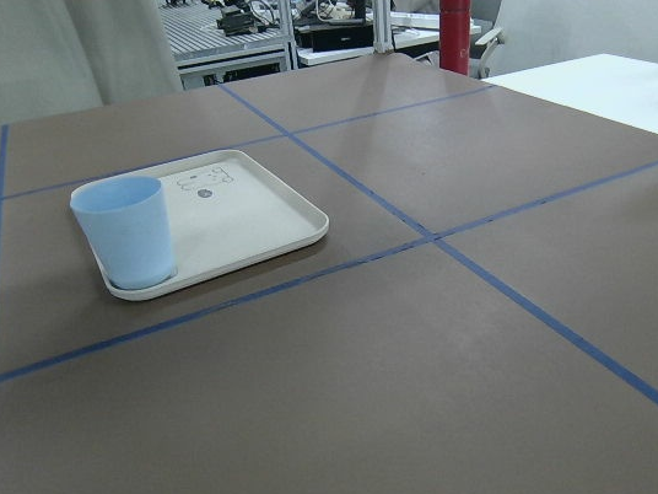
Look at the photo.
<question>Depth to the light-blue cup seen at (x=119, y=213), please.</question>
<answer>From the lens, the light-blue cup seen at (x=119, y=213) is about 45.9 cm away.</answer>
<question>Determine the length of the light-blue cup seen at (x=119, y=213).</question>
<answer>Measured along its longest side, the light-blue cup seen at (x=119, y=213) is about 10.2 cm.</answer>
